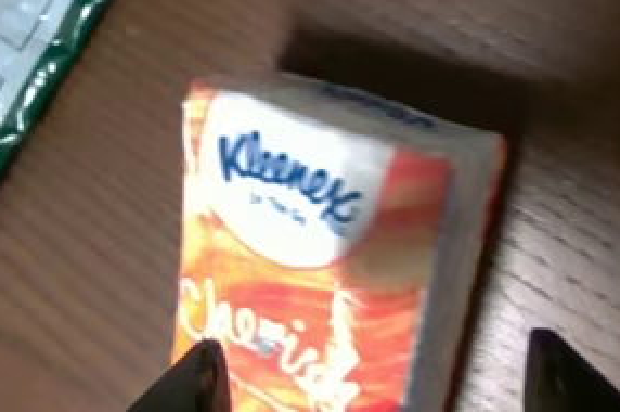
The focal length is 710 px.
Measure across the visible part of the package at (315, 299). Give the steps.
Real span ≈ 5.2 cm
Edges: (181, 268), (460, 334)
Apparent span = sqrt((460 - 181)^2 + (334 - 268)^2) = 287 px
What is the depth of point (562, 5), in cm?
11.9
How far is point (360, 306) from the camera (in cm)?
11.0
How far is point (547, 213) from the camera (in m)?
0.127
